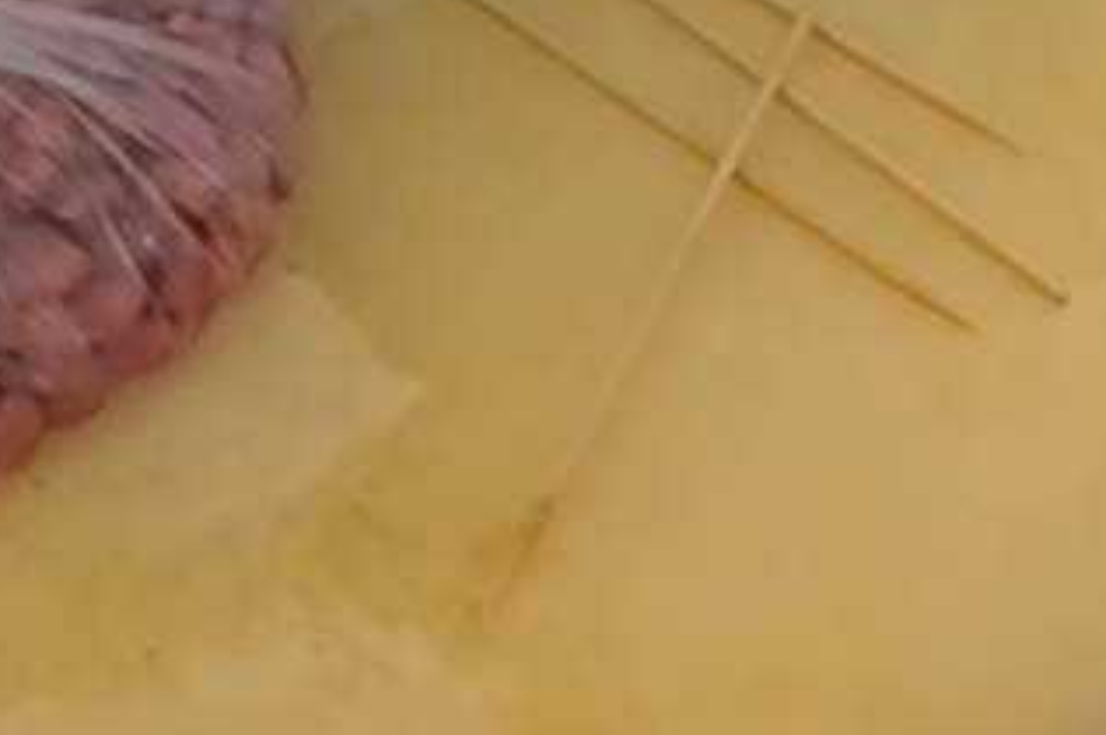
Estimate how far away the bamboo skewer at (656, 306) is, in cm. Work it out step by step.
Endpoints: (806, 13), (501, 602)
True size ~ 10.8 cm
Size in the image = sqrt((806 - 501)**2 + (602 - 13)**2) = 663 px
Focal length ~ 1970 px
Depth = focal length * true size / size in the image = 1970 * 10.8 / 663 = 32.1 cm
